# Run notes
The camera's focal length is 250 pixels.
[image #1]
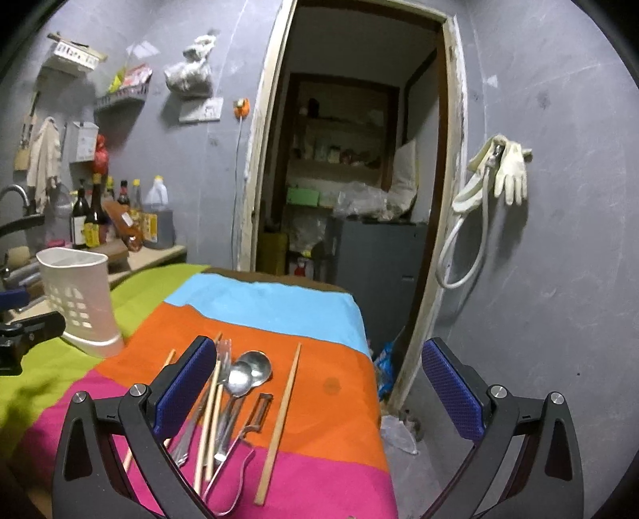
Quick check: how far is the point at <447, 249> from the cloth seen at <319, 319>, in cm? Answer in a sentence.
The Euclidean distance from the point at <447, 249> to the cloth seen at <319, 319> measures 50.0 cm.
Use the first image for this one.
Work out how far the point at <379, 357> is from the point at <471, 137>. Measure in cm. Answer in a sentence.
A straight line from the point at <379, 357> to the point at <471, 137> would be 115.8 cm long.
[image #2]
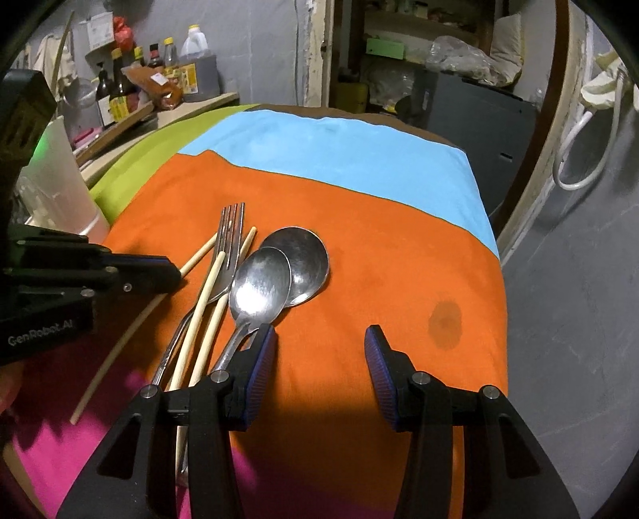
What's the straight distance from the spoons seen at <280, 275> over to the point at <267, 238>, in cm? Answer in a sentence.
A string stretched from the spoons seen at <280, 275> to the point at <267, 238> would measure 2.6 cm.
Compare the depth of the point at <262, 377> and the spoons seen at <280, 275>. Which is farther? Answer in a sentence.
Between the point at <262, 377> and the spoons seen at <280, 275>, the object deeper in the scene is the spoons seen at <280, 275>.
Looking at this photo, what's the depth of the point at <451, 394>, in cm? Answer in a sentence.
The distance from the camera to the point at <451, 394> is 6.9 cm.
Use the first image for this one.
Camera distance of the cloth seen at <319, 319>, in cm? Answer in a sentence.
The distance between the camera and the cloth seen at <319, 319> comes out to 40.6 cm.
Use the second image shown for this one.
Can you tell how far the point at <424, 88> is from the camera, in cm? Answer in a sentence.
The point at <424, 88> has a depth from the camera of 77.0 cm.
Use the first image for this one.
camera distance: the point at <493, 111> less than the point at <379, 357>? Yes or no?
yes
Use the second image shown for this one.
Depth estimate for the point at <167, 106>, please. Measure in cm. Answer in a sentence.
The image puts the point at <167, 106> at a depth of 47.3 cm.
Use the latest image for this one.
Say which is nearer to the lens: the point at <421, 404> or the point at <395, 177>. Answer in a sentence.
Depth-wise, of the point at <421, 404> and the point at <395, 177>, the nearer is the point at <421, 404>.
